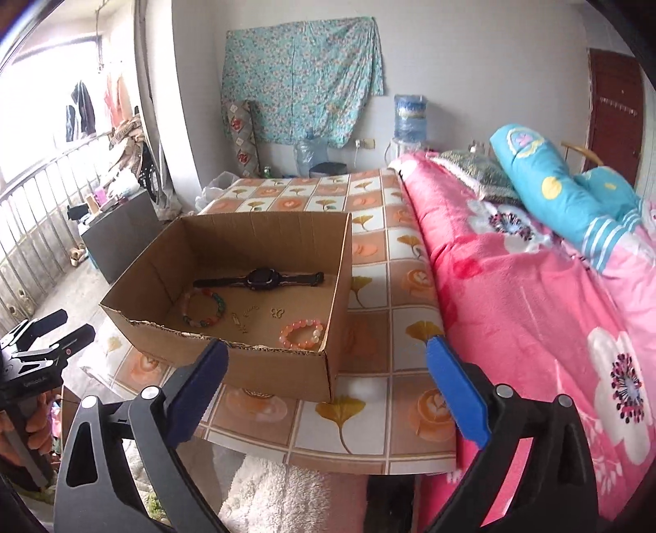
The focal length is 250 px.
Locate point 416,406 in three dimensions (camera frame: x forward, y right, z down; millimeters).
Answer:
(226, 97, 143)

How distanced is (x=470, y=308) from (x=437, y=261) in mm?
131

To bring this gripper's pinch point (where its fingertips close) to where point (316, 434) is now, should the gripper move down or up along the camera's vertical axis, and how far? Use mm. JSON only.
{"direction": "down", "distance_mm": 134}

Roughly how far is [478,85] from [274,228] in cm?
222.3

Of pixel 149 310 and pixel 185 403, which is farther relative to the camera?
pixel 149 310

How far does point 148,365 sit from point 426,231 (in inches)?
21.58

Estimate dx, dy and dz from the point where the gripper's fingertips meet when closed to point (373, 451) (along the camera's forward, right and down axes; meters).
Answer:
(0.072, 0.047, 0.143)

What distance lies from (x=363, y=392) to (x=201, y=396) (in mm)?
216

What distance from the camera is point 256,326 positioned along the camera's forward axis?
0.34 m

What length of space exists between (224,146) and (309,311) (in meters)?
2.11

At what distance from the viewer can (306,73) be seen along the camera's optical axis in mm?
1556

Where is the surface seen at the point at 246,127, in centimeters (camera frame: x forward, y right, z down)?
(173.4, -63.7, -116.0)

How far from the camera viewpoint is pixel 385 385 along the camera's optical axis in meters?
0.26

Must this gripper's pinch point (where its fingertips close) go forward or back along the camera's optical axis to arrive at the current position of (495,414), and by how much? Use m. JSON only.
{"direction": "back", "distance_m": 0.072}

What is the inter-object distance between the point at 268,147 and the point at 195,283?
6.449ft

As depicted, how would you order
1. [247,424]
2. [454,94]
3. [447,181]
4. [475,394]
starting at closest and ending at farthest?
[475,394] → [247,424] → [447,181] → [454,94]

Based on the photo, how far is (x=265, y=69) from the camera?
60.59 inches

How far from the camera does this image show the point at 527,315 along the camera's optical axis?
257 millimetres

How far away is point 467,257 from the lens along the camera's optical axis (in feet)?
1.18

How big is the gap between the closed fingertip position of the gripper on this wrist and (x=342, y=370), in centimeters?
17.4

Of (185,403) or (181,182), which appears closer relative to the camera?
(185,403)

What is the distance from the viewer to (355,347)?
0.997 ft

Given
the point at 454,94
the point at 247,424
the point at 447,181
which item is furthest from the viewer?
the point at 454,94

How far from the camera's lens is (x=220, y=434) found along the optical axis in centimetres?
22.0

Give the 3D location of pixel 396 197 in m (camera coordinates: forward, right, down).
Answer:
(0.586, 0.175, -0.182)

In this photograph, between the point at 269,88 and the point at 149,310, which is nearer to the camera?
the point at 149,310

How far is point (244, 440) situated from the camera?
8.49 inches
